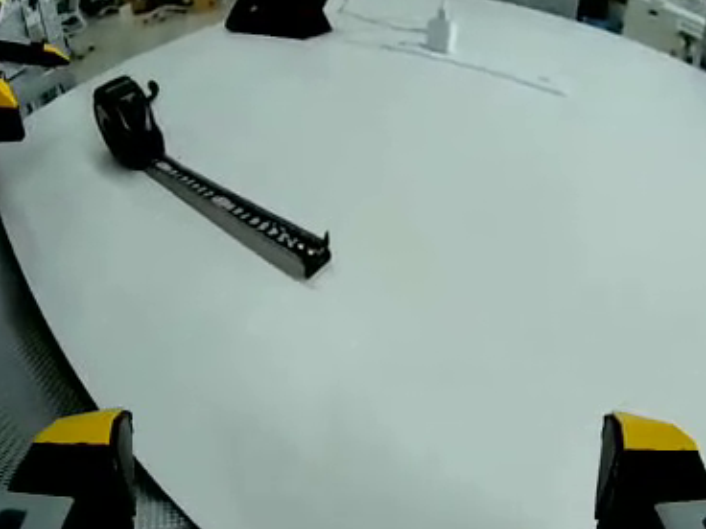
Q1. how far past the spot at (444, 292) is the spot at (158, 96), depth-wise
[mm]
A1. 227 millimeters

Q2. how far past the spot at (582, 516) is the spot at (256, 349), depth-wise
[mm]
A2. 77 millimeters

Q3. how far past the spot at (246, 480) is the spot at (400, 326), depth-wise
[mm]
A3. 57 millimeters

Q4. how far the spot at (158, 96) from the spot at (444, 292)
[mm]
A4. 463 millimeters

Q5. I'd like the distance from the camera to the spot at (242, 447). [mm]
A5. 188 millimeters

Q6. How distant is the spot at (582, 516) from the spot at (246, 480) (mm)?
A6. 166 millimeters

